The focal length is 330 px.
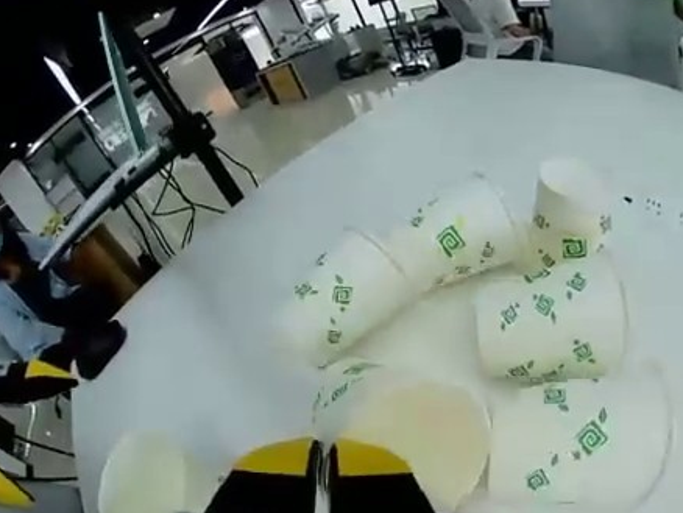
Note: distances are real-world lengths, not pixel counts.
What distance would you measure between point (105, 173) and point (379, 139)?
5733mm

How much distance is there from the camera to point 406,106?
1.956 feet

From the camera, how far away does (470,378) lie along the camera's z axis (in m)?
0.183

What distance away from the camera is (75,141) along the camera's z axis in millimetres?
3856

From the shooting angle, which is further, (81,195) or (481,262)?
(81,195)

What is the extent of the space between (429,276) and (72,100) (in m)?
6.120

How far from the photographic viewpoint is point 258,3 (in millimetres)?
4372

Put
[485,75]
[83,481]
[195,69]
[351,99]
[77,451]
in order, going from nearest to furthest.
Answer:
[83,481] → [77,451] → [485,75] → [351,99] → [195,69]

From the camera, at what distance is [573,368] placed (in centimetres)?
12.6

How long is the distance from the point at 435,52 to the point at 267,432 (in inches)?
153.95

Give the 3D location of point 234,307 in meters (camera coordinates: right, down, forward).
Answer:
(-0.110, 0.052, 0.320)

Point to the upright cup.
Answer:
(148,487)

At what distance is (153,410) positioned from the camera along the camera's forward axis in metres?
0.249

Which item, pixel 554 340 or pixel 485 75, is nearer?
pixel 554 340

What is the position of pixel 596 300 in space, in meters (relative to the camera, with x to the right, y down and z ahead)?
(0.125, 0.018, 0.123)

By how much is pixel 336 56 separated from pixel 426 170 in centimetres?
461.3

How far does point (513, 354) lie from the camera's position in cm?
14.2

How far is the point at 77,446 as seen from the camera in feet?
0.778
